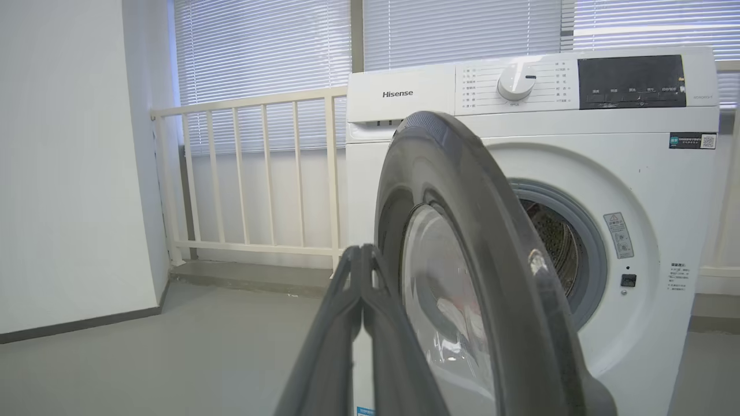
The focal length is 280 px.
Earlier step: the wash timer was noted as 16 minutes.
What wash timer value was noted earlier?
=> 16 minutes
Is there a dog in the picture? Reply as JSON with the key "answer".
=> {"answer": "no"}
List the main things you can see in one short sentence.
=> A white front-loading machine with a round door, a pale railing, window blinds, white walls, a grey floor and dark gripper fingers.
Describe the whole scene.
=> A white Hisense front-loading washing machine stands on a grey floor with its round door swung open towards the camera. Behind it are a pale railing and windows covered by blinds, with a white wall on the left. The dark fingers of a gripper reach up from the bottom of the view.
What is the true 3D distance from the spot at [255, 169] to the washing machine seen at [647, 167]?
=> Best guess: 139.6 centimeters.
